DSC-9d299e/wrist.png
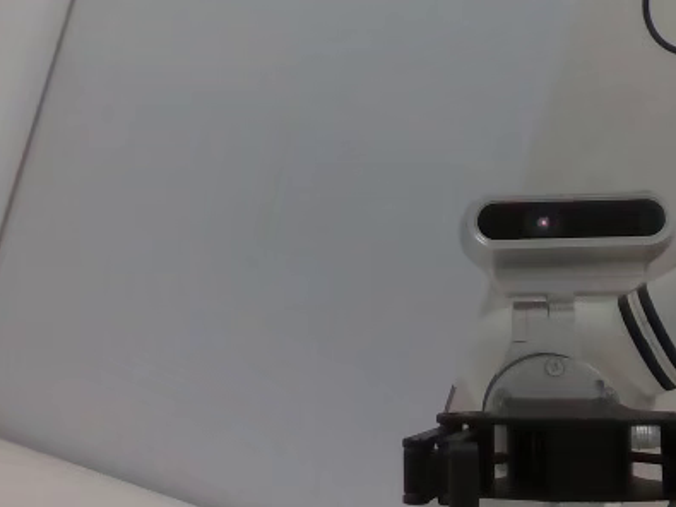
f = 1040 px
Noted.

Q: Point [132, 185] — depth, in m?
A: 0.829 m.
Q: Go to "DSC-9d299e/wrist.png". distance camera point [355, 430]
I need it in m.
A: 0.822 m.
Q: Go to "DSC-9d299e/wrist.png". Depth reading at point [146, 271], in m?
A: 0.833 m.
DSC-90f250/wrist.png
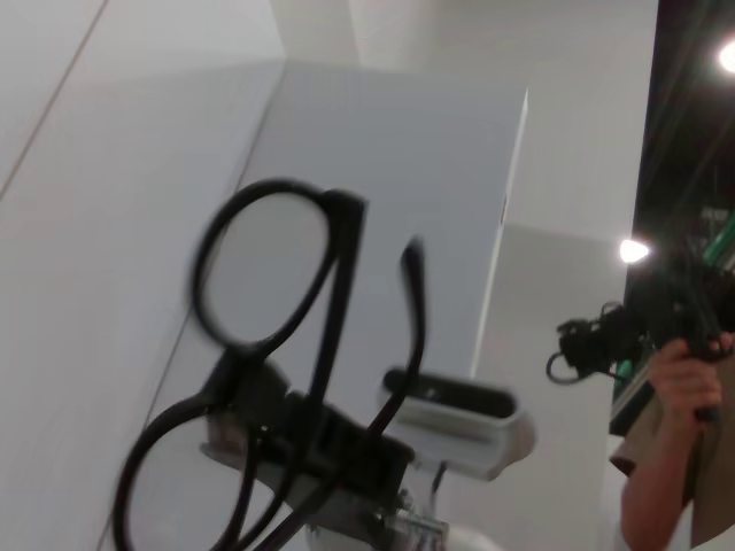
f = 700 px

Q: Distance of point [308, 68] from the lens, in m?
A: 1.079 m.
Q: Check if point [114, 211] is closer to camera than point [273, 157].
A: Yes.
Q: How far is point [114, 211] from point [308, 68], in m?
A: 0.476 m.
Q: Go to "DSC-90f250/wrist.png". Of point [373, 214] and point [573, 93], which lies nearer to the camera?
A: Point [373, 214].
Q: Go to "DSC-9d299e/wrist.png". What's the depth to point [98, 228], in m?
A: 0.834 m.
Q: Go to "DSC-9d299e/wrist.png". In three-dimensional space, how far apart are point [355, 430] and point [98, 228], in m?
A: 0.257 m.
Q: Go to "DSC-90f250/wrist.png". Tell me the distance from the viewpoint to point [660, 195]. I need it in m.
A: 4.597 m.
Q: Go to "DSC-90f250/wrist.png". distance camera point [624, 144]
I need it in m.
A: 2.264 m.
